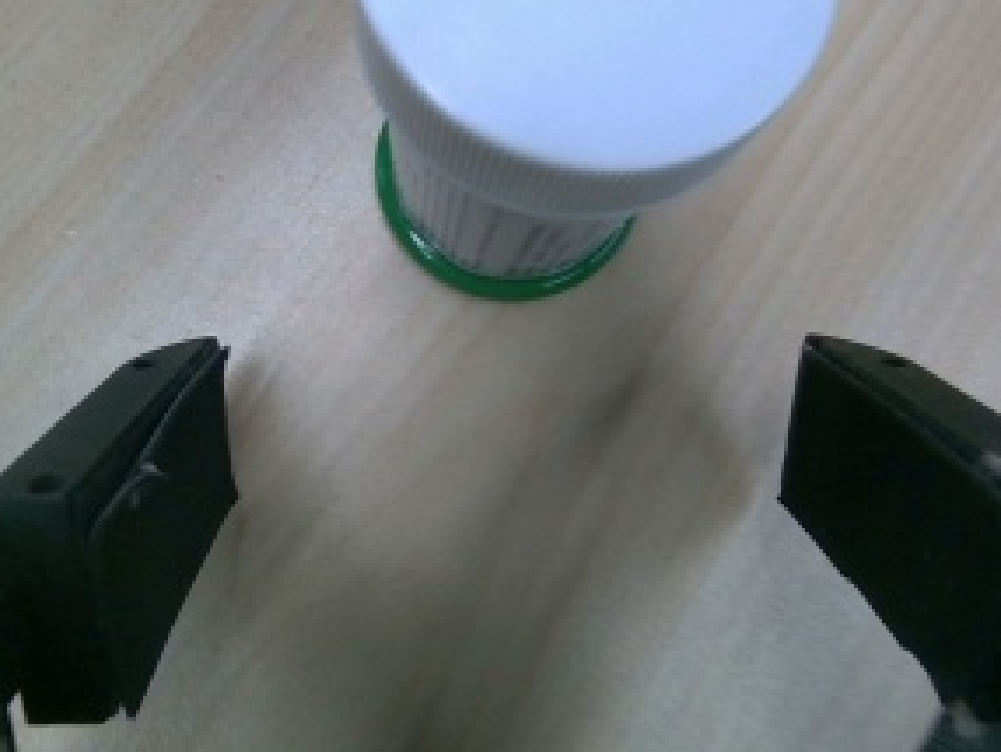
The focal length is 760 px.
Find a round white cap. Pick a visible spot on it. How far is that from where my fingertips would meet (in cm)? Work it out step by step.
Where the fingertips would meet: pixel (499, 383), depth ≈ 11.4 cm
Round white cap: pixel (589, 43), depth ≈ 5.9 cm
Forward = object depth - fingertip depth = 5.9 - 11.4 = -5.5 cm
Right of the fingertips ≈ 0.3 cm
Down from the fingertips ≈ -3.0 cm
Total distance = sqrt(forward^2 + right^2 + down^2) = sqrt((-5.5)^2 + 0.3^2 + (-3.0)^2) = 6.3 cm
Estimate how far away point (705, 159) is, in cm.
5.9
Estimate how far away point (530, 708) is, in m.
0.108
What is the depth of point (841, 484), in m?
0.083
